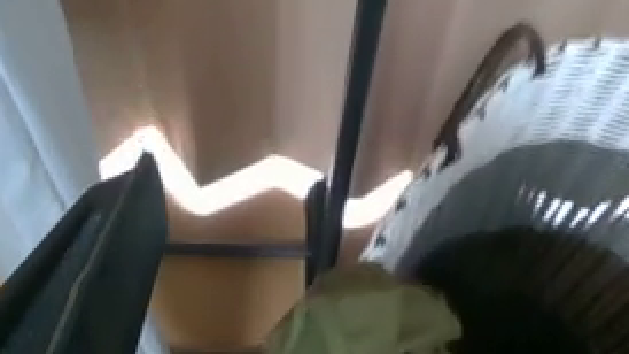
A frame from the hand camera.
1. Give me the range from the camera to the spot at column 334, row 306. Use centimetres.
50.7 cm.
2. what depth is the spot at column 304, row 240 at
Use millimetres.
1025 mm.
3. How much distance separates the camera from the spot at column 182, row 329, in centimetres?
95.8 cm.
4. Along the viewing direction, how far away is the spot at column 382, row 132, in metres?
0.941 m.
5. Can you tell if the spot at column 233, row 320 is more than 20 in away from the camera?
Yep.
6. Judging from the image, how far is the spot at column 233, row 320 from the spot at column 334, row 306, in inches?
19.0 in.
